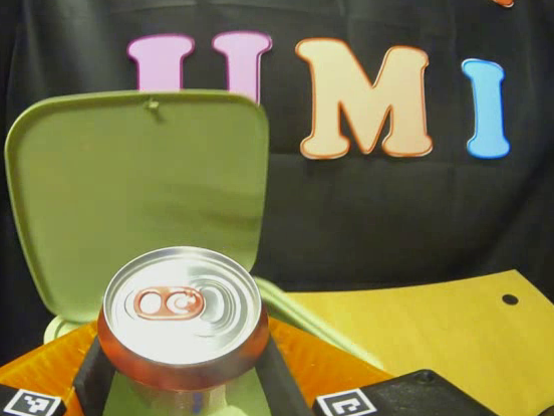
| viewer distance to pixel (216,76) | 57.9 centimetres |
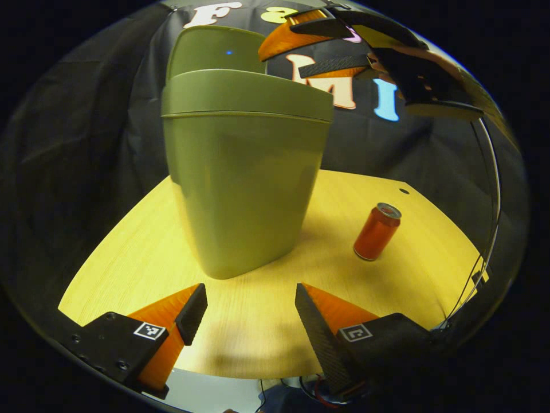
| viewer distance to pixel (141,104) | 50.5 centimetres |
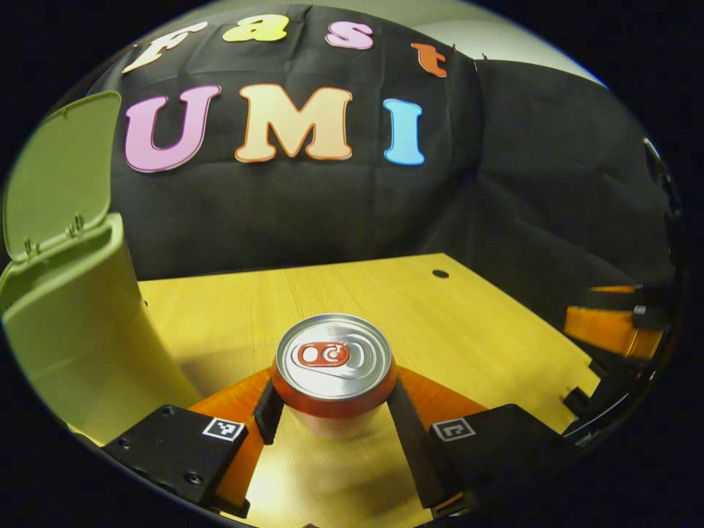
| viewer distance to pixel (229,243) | 58.3 centimetres |
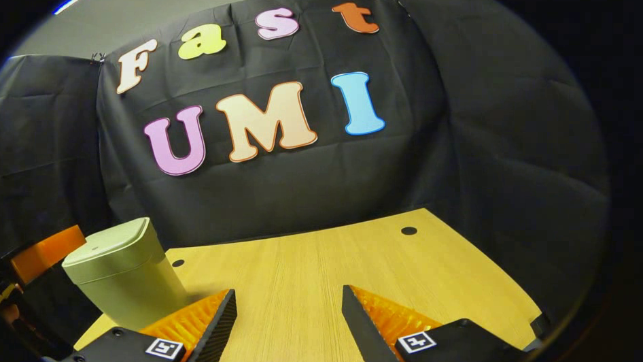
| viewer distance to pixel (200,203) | 82.7 centimetres |
